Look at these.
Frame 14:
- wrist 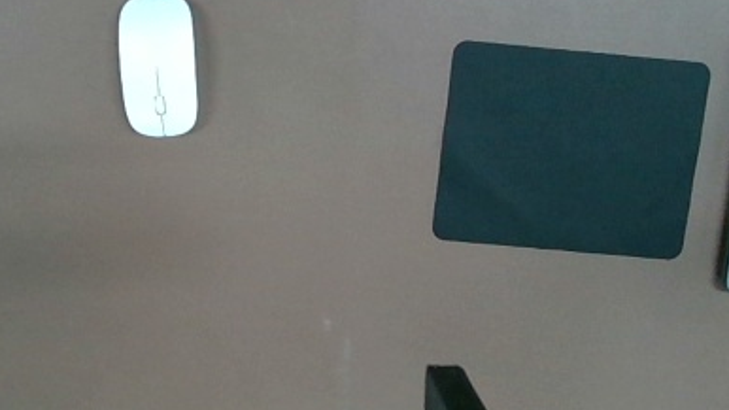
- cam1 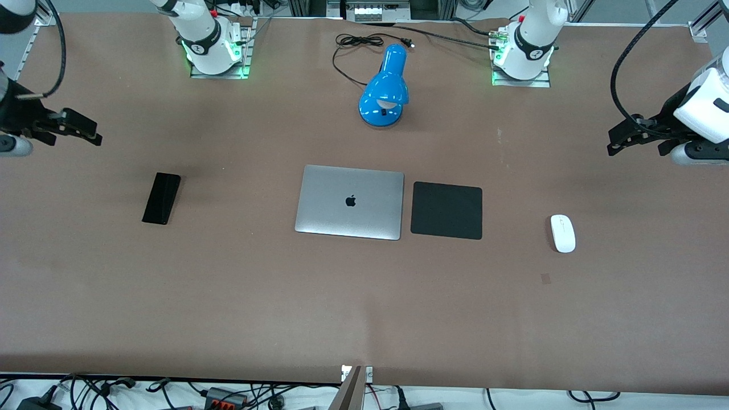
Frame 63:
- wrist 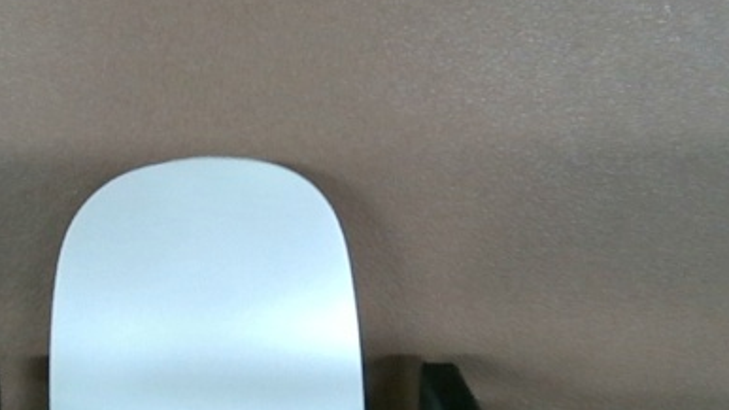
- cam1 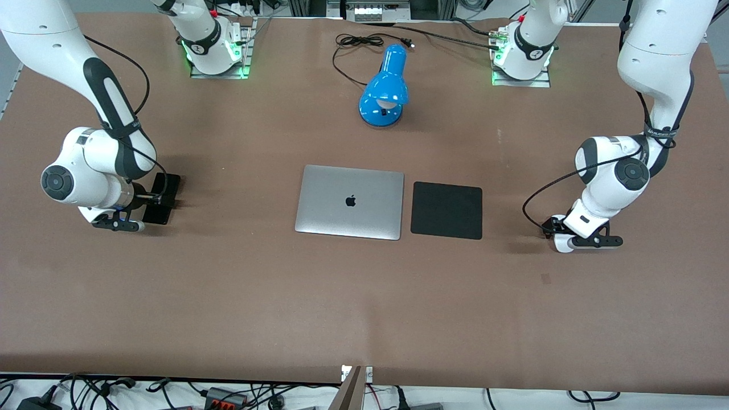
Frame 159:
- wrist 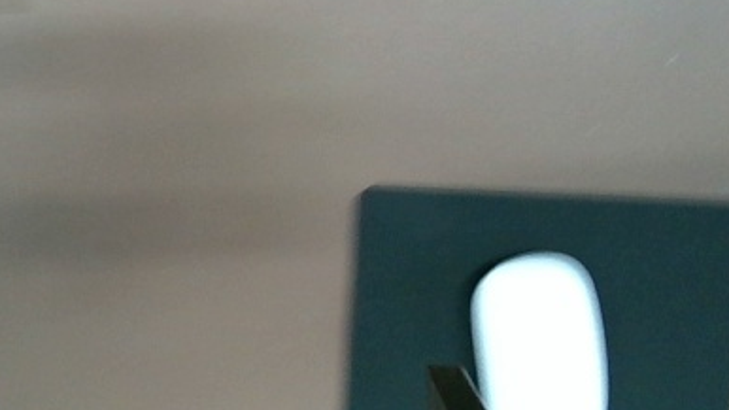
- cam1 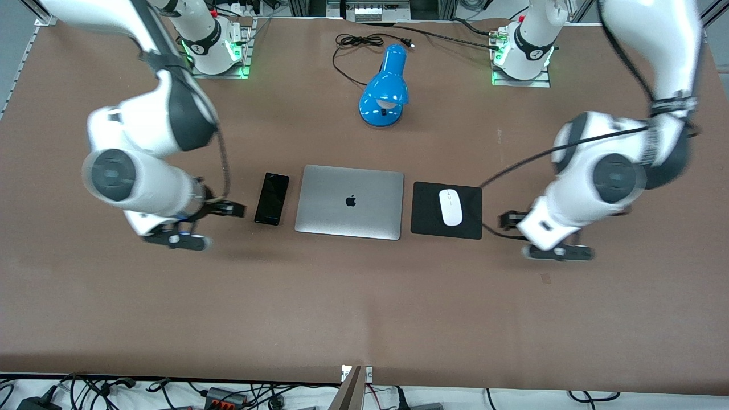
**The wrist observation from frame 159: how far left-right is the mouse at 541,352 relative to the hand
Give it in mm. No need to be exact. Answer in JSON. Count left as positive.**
{"left_mm": -152}

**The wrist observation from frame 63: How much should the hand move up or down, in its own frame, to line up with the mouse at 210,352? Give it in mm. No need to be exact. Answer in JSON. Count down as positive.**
{"down_mm": -19}

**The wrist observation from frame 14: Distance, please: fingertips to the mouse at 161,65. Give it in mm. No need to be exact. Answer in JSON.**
{"estimate_mm": 423}

